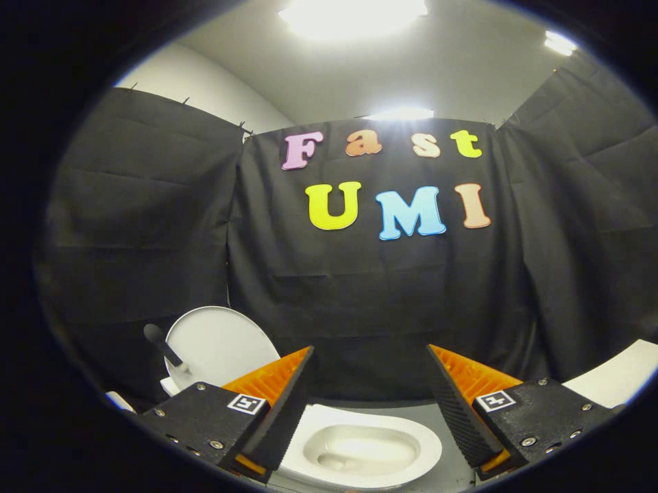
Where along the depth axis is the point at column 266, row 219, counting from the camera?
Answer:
Roughly 1.307 m
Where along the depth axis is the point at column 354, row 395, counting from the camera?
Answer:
Roughly 1.050 m
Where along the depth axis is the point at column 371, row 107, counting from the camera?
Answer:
Roughly 2.634 m
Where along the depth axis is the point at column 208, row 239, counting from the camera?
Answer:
Roughly 1.164 m
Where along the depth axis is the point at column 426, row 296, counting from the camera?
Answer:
Roughly 1.022 m
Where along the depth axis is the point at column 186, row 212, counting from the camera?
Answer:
Roughly 1.044 m
